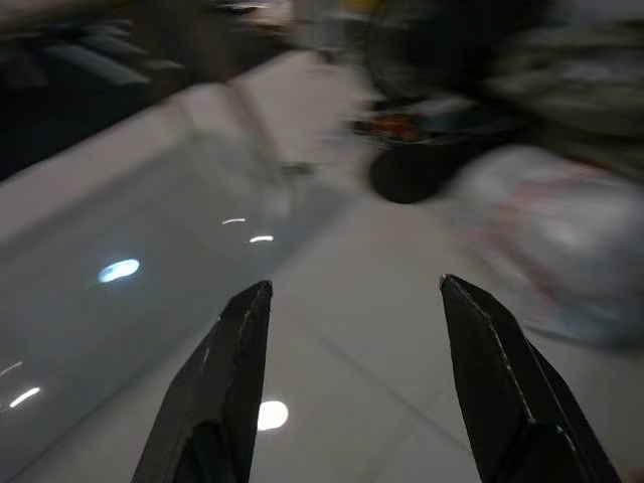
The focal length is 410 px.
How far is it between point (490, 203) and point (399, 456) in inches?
24.33

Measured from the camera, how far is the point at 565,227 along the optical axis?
0.87 m

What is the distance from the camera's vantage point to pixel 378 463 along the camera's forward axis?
0.81m

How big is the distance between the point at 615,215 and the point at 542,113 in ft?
1.01

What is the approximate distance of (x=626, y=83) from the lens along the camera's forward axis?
3.037 feet

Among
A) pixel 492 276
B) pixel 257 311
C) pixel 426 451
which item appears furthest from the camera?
pixel 492 276

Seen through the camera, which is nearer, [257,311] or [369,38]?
[257,311]

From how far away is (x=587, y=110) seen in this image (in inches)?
35.95

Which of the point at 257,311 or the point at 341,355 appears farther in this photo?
the point at 341,355

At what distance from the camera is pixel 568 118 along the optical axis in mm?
953

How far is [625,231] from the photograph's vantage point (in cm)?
84.3

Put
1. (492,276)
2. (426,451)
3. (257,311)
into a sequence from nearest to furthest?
(257,311) < (426,451) < (492,276)

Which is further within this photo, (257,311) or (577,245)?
(577,245)

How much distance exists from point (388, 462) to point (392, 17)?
1043 millimetres

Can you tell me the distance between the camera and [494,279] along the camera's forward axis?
1.07 metres

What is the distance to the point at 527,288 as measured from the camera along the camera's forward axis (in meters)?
1.00

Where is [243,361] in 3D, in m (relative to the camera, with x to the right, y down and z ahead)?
(-0.016, 0.023, 0.079)

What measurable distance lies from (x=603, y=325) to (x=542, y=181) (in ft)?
1.17

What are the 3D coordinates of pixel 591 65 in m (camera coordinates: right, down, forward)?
(0.653, -0.426, 1.009)

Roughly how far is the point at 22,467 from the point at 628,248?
53.37 inches

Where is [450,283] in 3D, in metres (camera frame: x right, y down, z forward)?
(0.032, 0.011, 0.106)

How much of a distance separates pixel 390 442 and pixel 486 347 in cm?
84.8

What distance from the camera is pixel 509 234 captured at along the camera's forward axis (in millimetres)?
982
